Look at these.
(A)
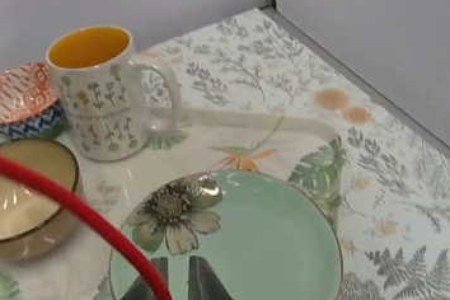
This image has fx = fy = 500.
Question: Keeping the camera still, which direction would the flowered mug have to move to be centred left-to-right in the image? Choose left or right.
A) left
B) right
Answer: B)

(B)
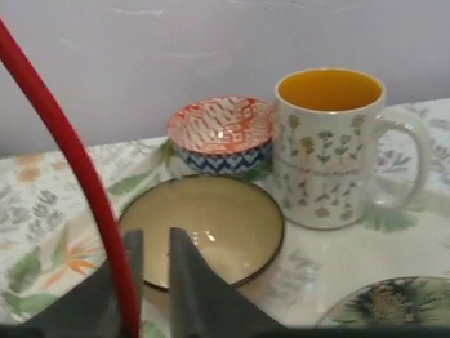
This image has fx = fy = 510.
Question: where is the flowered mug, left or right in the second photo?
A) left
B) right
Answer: B)

